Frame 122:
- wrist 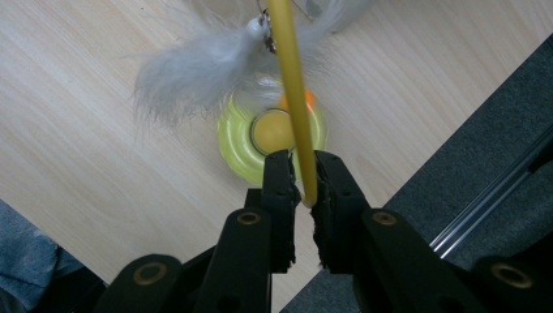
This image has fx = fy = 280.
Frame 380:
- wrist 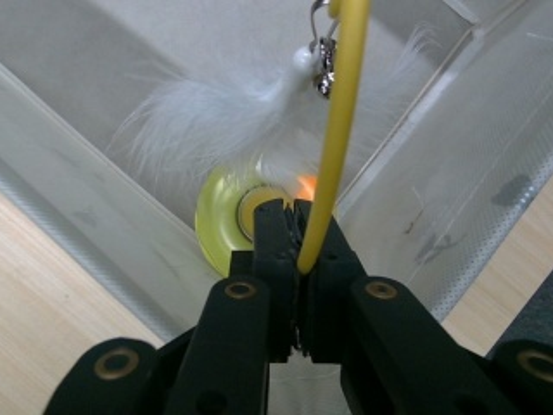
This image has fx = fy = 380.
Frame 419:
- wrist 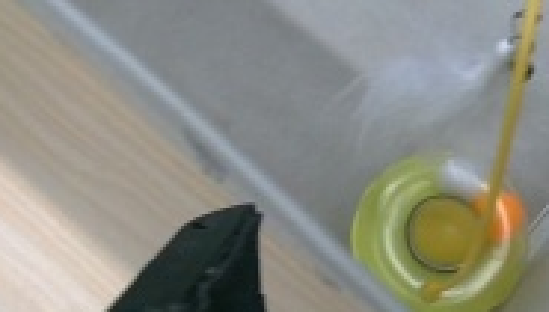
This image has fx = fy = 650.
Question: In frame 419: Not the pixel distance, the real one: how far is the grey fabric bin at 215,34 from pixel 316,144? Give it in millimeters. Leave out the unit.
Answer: 90

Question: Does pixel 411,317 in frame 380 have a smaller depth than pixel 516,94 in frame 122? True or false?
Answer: true

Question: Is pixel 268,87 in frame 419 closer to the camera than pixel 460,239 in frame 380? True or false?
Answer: false

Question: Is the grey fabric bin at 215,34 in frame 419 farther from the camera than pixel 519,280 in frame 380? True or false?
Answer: true

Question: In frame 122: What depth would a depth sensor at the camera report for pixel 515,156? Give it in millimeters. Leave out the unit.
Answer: 1014

